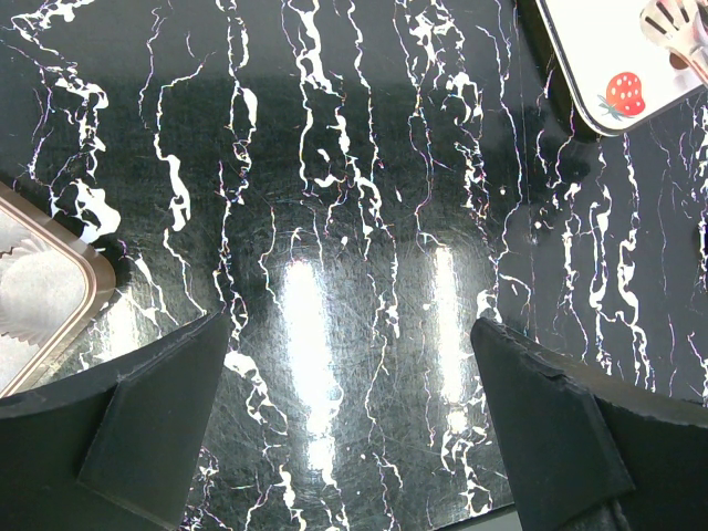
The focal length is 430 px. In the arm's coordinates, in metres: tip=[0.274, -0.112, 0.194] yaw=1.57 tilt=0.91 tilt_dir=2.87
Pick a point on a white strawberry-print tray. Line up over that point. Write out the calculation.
White strawberry-print tray: pixel (623, 77)
Where the gripper would land: (272, 295)
Error right in the image ≈ 0.342 m
Error up in the image ≈ 0.214 m
Image right, in the arm's axes = (cos(yaw), sin(yaw)) = (cos(1.57), sin(1.57)) = (0.001, 1.000)
Image up, in the arm's axes = (-sin(yaw), cos(yaw)) = (-1.000, 0.001)
Move = error right · image right + error up · image up = 0.342 · (0.001, 1.000) + 0.214 · (-1.000, 0.001) = (-0.214, 0.342) m
Target = tip + move = (0.274, -0.112) + (-0.214, 0.342) = (0.060, 0.230) m
Distance to move = √((-0.214)² + 0.342²) = 0.403 m
Lined up before the move (within 0.02 m)? 0.403 ≥ 0.02, so no
